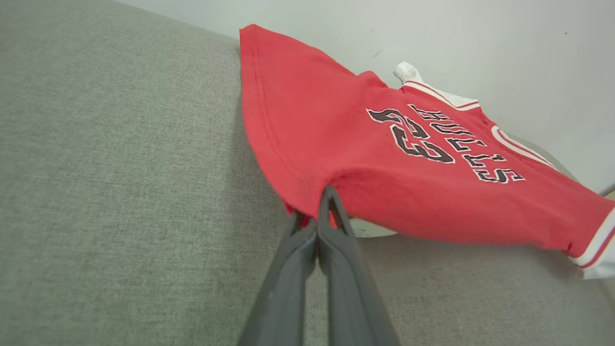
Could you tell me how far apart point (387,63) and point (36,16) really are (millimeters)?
That's roughly 516 millimeters.
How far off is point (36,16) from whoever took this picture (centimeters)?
Looks like 20.6 centimeters.
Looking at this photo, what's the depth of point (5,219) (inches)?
That's 4.3 inches.
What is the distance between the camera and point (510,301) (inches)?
Depth: 7.7 inches.
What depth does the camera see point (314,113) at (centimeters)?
Maybe 21.6 centimeters.
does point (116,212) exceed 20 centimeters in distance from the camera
no
